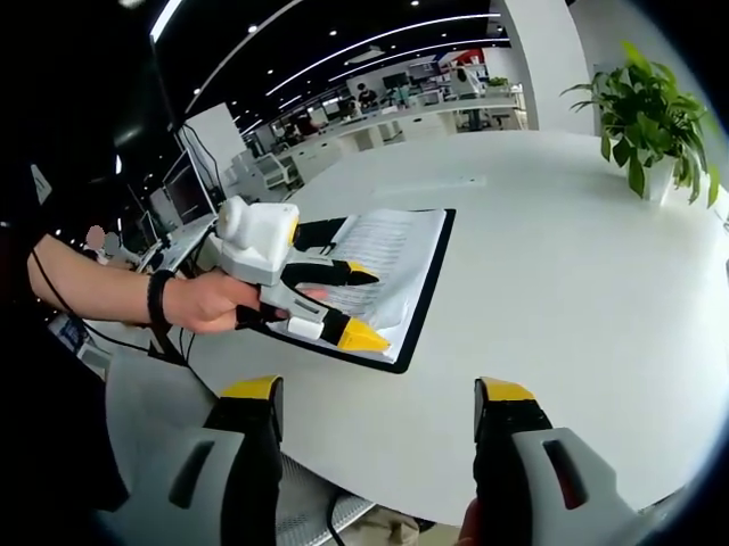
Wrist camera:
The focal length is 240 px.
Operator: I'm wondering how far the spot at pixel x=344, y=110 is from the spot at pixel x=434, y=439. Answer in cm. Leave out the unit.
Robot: 598.6
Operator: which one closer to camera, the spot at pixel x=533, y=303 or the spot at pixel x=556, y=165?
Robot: spot at pixel x=533, y=303
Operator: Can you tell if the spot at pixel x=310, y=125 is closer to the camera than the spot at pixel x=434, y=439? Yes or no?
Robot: No
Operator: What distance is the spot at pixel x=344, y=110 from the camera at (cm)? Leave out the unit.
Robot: 455.4
